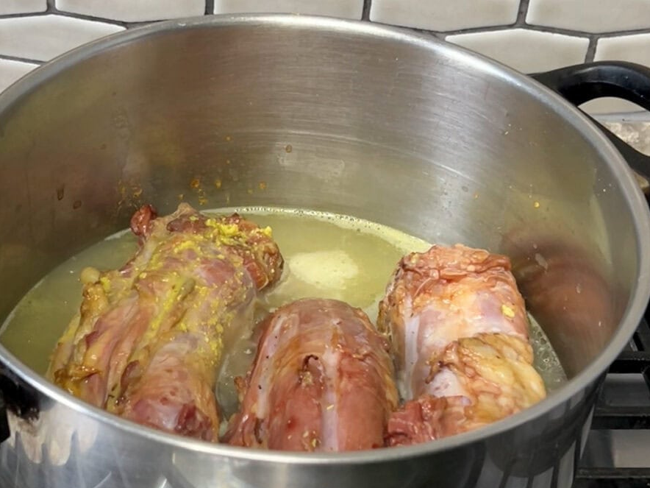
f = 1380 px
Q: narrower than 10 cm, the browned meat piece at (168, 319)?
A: yes
